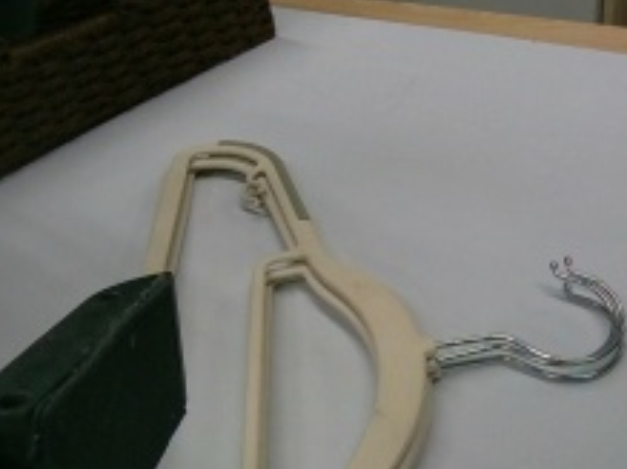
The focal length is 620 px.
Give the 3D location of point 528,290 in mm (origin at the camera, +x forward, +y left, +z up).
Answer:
(270, -97, -25)

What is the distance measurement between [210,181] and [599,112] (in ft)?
0.816

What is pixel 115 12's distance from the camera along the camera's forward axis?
486mm

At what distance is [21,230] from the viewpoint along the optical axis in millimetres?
405

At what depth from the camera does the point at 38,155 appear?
1.577 feet

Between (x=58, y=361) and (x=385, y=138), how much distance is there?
34.7 cm

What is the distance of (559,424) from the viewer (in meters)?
0.214

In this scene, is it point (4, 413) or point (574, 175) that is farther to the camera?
point (574, 175)

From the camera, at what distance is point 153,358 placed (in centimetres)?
8.8

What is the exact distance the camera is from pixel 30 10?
0.196 metres

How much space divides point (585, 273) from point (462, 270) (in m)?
0.056

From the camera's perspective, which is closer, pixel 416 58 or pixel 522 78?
pixel 522 78

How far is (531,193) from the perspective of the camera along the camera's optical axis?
32.5cm

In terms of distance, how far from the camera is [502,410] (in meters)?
0.224

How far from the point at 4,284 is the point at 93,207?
0.240ft

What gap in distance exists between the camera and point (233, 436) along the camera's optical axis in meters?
0.244

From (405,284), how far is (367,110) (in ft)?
0.614

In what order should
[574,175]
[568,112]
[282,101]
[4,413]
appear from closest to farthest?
[4,413] < [574,175] < [568,112] < [282,101]

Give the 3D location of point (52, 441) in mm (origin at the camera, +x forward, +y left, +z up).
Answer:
(66, 26, -21)

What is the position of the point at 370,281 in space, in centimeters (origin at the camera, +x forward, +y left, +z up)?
(28.4, -2.7, -2.2)

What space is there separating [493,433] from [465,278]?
0.085m

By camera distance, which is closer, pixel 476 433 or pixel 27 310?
pixel 476 433

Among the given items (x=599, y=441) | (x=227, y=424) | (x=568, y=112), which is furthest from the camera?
(x=568, y=112)
